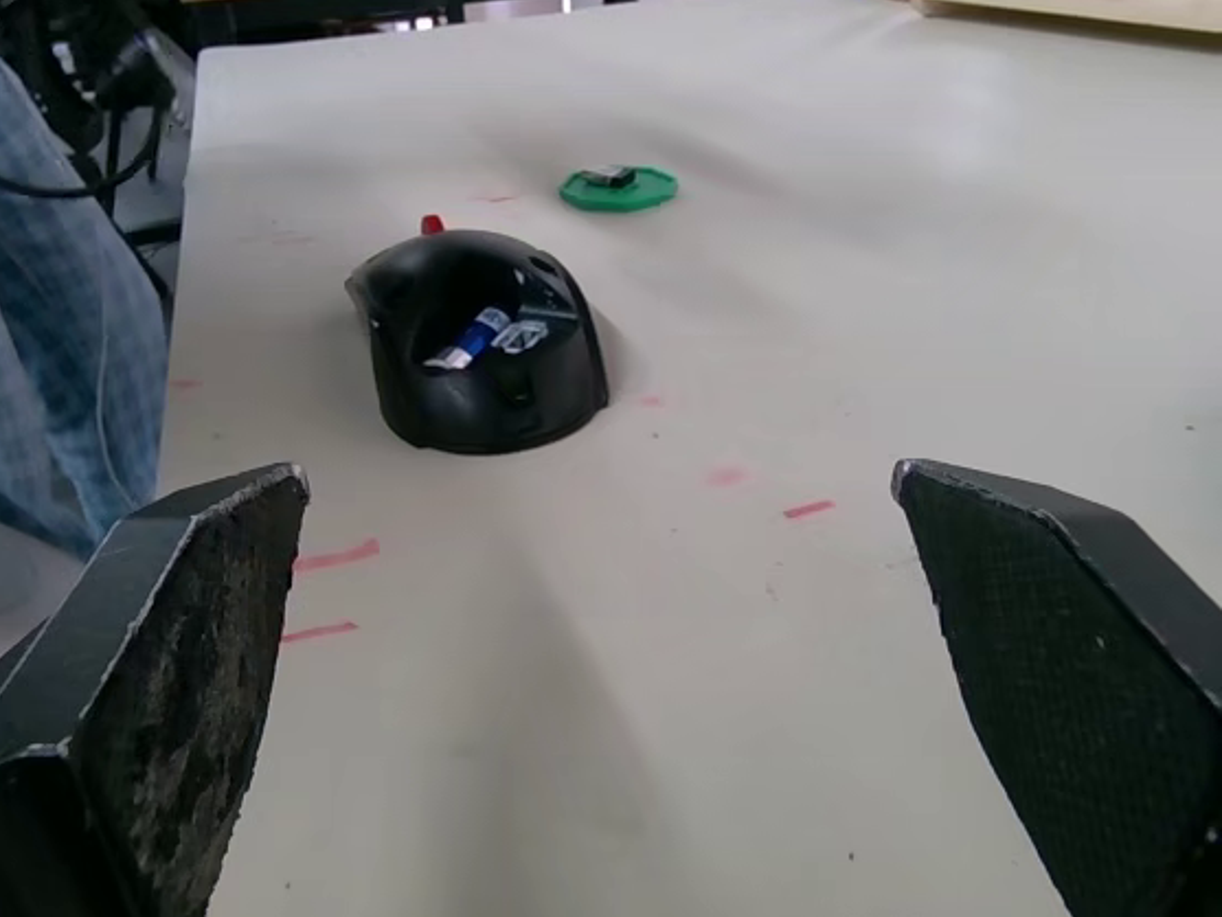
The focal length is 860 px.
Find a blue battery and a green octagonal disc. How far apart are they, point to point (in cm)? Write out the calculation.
Blue battery: at (492, 321), depth ~ 21.8 cm
Green octagonal disc: at (654, 187), depth ~ 34.4 cm
Offset across the image ~ 9.2 cm
Depth offset = 34.4 - 21.8 = 12.6 cm
Distance = sqrt(offset across the image**2 + depth offset**2) = sqrt(9.2**2 + 12.6**2) = 15.6 cm
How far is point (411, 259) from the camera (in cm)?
22.8
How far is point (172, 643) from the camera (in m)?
0.066
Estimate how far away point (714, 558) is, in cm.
16.2
